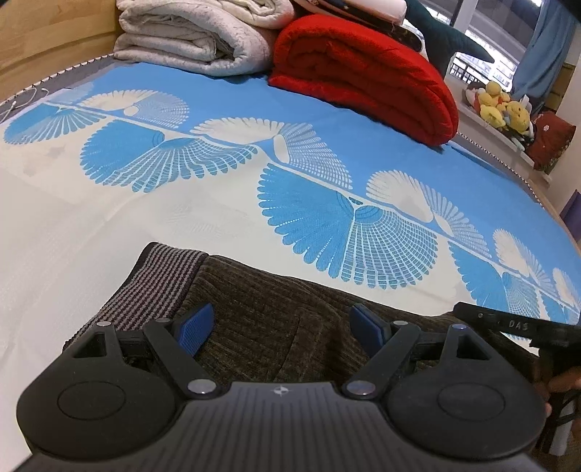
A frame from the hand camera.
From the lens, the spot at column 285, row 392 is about 6 cm away.
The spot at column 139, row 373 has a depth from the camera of 6 cm.
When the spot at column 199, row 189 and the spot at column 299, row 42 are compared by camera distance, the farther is the spot at column 299, row 42.
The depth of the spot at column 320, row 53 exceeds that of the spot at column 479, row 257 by 20 cm.
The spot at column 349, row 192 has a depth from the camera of 39 cm.
